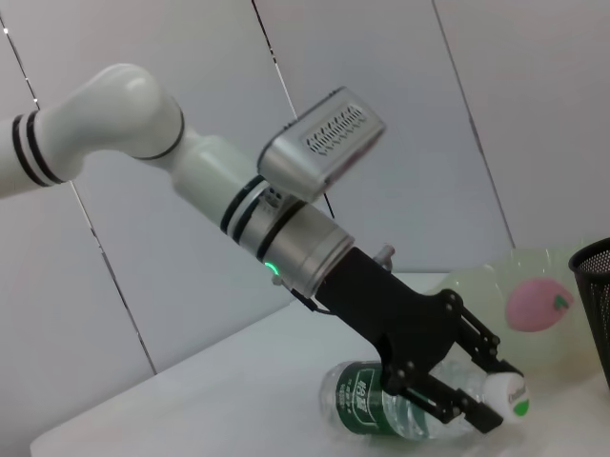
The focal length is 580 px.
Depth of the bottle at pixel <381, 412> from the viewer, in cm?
Its depth is about 44.9 cm.

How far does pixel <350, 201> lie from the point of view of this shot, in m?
About 1.031 m from the camera.

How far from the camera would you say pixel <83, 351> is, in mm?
Estimated at 896 mm.

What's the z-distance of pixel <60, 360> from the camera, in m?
It's 0.880 m away.

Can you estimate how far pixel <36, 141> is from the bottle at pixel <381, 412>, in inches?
Best guess: 13.1 in.

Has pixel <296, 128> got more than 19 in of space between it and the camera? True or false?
False

